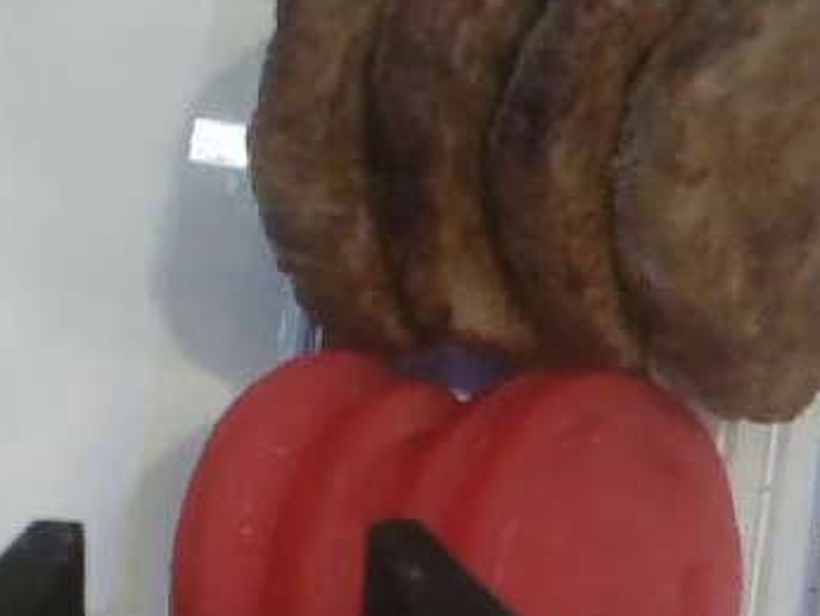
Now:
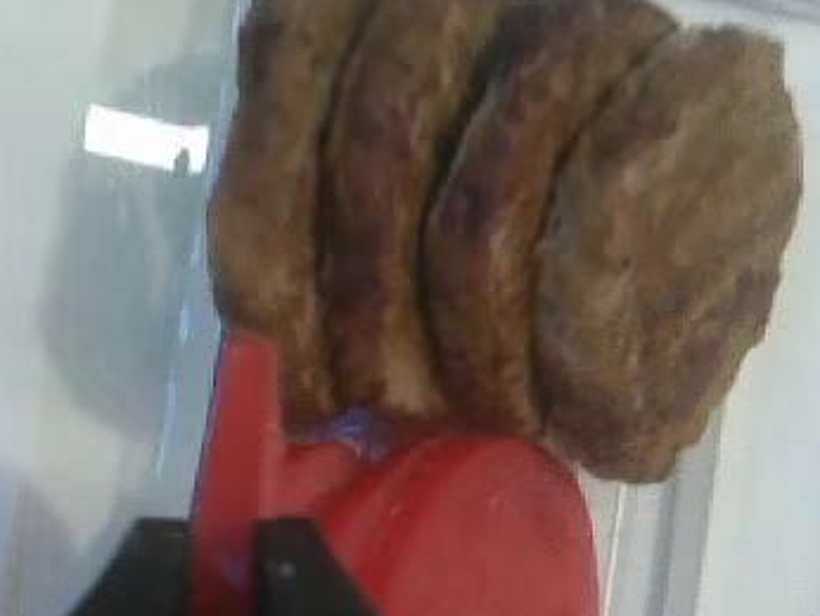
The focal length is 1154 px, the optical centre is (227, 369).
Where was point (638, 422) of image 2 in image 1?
[750, 349]
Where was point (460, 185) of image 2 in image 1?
[517, 104]
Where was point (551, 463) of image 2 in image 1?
[667, 402]
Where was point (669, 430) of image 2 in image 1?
[800, 361]
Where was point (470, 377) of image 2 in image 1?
[550, 305]
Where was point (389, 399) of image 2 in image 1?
[457, 324]
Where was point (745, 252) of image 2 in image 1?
out of view
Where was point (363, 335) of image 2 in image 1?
[424, 260]
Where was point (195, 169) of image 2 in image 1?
hidden
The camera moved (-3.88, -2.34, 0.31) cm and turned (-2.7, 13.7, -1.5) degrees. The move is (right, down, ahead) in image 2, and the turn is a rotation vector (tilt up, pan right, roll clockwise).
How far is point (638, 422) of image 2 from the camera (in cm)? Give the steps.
In image 1: (750, 349)
Lens distortion: small
Corrected for the turn = (750, 349) rotated by (2.7, -13.7, 1.5) degrees = (446, 307)
Disparity in x = 446 − 638 = -192 px
Pixels from centre = 446 − 227 = 219 px
Depth = (focal length × move right − pixels from centre × move ahead) ÷ disparity = (1154 × (-3.88) − 219 × 0.31) ÷ (-192) = (-4477.52 − 67.89) ÷ (-192) = -4545.41 ÷ (-192) = 23.7 cm
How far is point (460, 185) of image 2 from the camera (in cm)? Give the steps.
In image 1: (517, 104)
Lens distortion: small
Corrected for the turn = (517, 104) rotated by (2.7, -13.7, 1.5) degrees = (244, 59)
Disparity in x = 244 − 460 = -216 px
Pixels from centre = 244 − 227 = 17 px
Depth = (focal length × move right − pixels from centre × move ahead) ÷ disparity = (1154 × (-3.88) − 17 × 0.31) ÷ (-216) = (-4477.52 − 5.27) ÷ (-216) = -4482.79 ÷ (-216) = 20.8 cm
